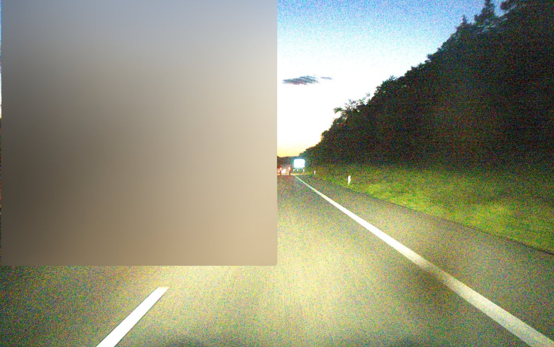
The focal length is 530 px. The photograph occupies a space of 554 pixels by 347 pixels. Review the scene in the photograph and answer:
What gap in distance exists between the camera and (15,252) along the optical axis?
31.3ft

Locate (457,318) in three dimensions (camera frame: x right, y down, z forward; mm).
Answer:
(1911, 1466, 5622)

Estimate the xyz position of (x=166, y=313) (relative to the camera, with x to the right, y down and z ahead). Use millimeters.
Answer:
(-1158, 1393, 5649)

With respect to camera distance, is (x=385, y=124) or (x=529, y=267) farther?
(x=385, y=124)

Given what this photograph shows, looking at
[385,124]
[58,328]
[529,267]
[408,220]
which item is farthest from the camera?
[385,124]

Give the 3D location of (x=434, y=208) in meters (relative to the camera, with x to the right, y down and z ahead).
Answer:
(5.98, 1.27, 20.13)

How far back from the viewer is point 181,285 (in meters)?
7.06

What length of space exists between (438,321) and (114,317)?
10.9 ft

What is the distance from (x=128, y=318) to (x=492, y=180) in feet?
76.3

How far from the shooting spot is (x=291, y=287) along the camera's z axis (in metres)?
6.92

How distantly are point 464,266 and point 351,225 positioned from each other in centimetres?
609

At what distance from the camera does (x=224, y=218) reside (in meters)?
16.3

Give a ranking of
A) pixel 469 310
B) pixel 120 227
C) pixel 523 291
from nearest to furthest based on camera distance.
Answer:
pixel 469 310 < pixel 523 291 < pixel 120 227

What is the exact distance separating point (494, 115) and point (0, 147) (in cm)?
5768

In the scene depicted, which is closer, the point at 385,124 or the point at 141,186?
the point at 141,186

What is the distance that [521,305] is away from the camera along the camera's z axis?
6141 millimetres

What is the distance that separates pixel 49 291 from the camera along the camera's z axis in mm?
6727

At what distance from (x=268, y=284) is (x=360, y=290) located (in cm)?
121

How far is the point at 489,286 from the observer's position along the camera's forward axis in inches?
286

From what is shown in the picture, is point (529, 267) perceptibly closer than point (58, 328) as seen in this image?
No

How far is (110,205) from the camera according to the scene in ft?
68.4

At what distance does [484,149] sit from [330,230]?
19.6 metres

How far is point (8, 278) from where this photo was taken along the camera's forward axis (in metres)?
7.34
